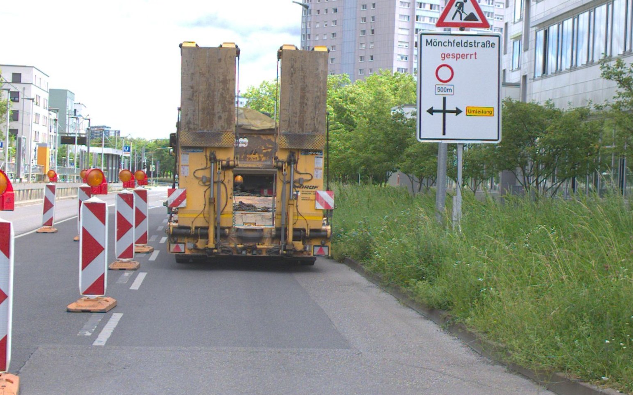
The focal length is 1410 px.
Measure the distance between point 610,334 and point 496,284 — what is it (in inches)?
130

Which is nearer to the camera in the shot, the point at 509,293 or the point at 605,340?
the point at 605,340

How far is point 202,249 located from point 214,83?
2.51m

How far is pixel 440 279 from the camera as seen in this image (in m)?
16.0

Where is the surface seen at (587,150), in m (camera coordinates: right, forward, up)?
(5.82, 30.30, 1.01)

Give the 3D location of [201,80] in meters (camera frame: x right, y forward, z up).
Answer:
(-1.70, 20.98, 1.73)

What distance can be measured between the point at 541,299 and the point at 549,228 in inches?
157

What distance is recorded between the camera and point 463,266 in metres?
15.1

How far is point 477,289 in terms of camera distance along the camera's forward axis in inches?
554

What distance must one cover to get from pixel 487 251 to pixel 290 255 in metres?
6.21

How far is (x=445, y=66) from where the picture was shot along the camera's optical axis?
67.4 ft

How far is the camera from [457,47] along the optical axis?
2064 centimetres

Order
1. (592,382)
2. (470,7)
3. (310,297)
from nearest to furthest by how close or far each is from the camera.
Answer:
(592,382) < (310,297) < (470,7)

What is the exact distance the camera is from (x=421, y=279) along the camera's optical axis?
17.1 m

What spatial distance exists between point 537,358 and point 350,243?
1389 centimetres

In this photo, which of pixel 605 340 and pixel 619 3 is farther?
pixel 619 3

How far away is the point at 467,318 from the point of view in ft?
45.0

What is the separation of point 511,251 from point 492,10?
6258 millimetres

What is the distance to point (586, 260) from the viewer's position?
1307 cm

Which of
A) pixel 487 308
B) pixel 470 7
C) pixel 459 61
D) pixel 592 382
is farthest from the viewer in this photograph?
pixel 470 7

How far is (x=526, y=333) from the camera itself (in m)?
11.5

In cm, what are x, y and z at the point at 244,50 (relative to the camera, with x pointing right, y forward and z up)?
(-108, 2099, 217)

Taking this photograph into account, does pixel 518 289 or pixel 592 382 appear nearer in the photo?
pixel 592 382
